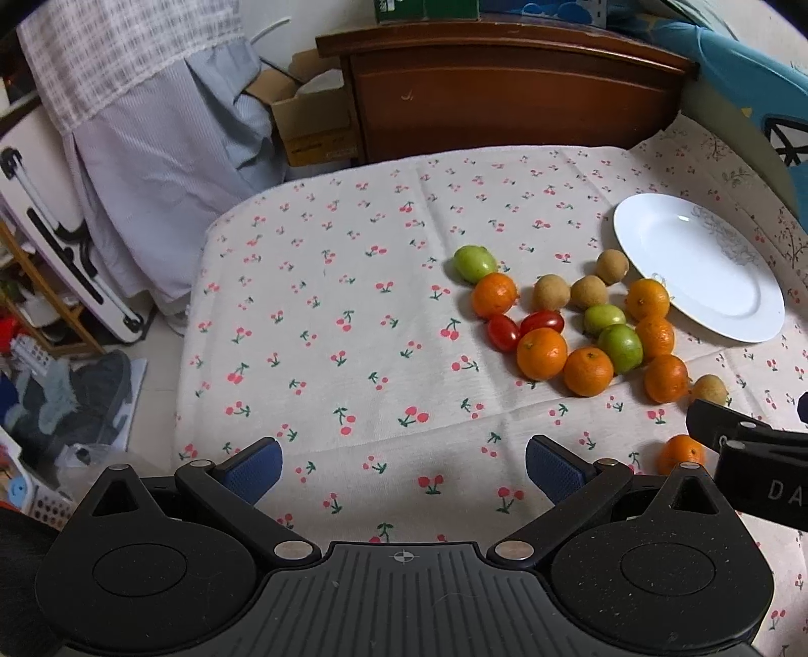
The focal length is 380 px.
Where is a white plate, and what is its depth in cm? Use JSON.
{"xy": [716, 277], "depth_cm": 26.4}
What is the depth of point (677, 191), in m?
0.354
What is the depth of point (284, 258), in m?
0.325
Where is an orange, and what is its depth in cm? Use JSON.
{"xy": [543, 347], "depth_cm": 21.7}
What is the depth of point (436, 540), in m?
0.181
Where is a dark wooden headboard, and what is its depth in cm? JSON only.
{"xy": [492, 81], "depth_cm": 36.5}
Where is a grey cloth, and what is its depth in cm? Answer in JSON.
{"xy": [183, 147], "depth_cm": 44.4}
